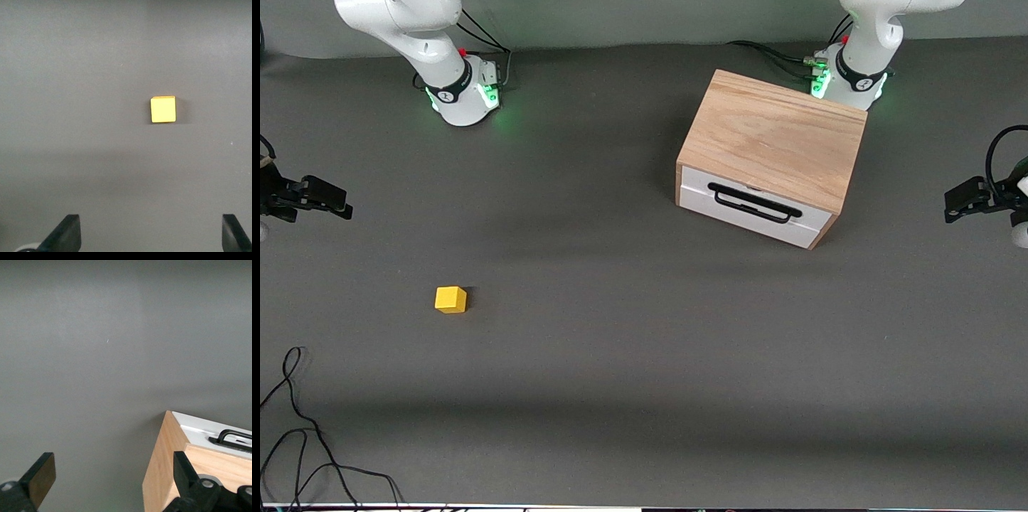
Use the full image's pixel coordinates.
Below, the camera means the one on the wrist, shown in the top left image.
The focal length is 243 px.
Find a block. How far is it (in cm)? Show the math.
Pixel: (163, 109)
Endpoints: (162, 97), (163, 123)
Size in pixels = sqrt((163 - 162)^2 + (123 - 97)^2) = 26 px
Real size ≈ 5.5 cm
Depth = focal length * real size / size in pixels = 243 * 5.5 / 26 = 51.4 cm
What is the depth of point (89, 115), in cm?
57.0
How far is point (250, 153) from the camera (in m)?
0.57
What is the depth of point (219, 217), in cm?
61.4
